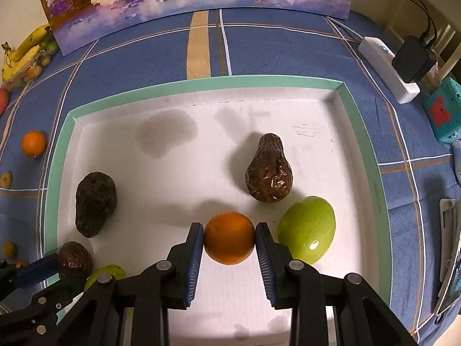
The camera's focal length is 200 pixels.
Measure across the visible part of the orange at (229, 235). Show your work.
Actual span ≈ 3.4 cm
Edges: (229, 211), (229, 265)
Apparent span = 265 - 211 = 54 px
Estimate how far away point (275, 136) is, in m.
0.150
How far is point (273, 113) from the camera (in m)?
0.176
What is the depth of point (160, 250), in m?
0.142
